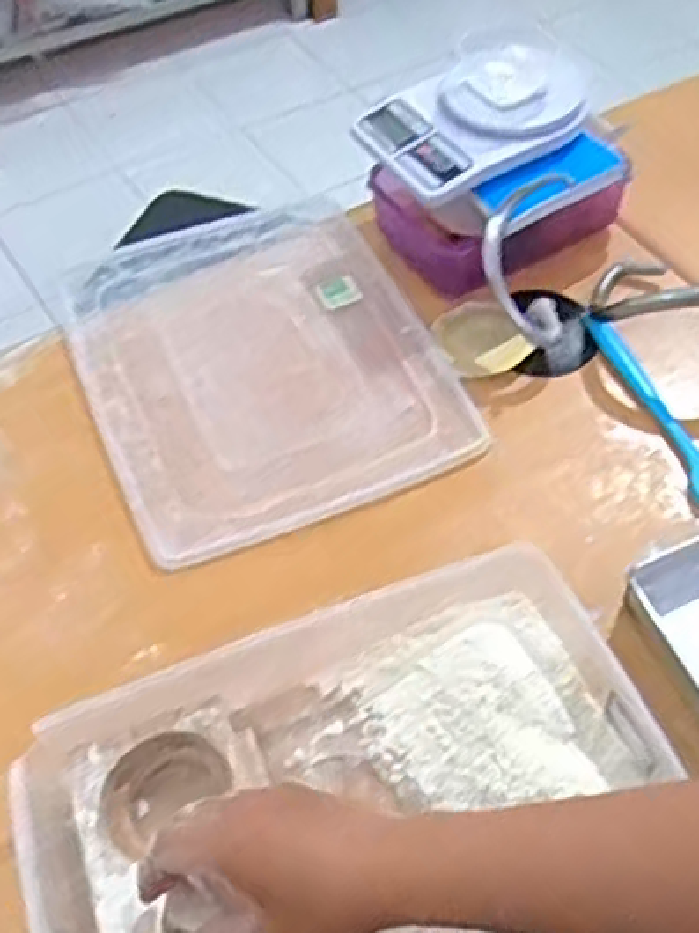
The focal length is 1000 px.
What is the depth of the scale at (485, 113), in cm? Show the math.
Edge pixels: (379, 163), (575, 64)
Actual size ~ 19.0 cm
Size in the image = sqrt((575 - 379)**2 + (163 - 64)**2) = 220 px
Depth = focal length * actual size / size in the image = 1000 * 19.0 / 220 = 86.4 cm
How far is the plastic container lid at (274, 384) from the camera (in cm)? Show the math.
Edge pixels: (97, 434), (418, 315)
Actual size ~ 29.5 cm
Size in the image = sqrt((418 - 97)**2 + (434 - 315)**2) = 342 px
Depth = focal length * actual size / size in the image = 1000 * 29.5 / 342 = 86.3 cm
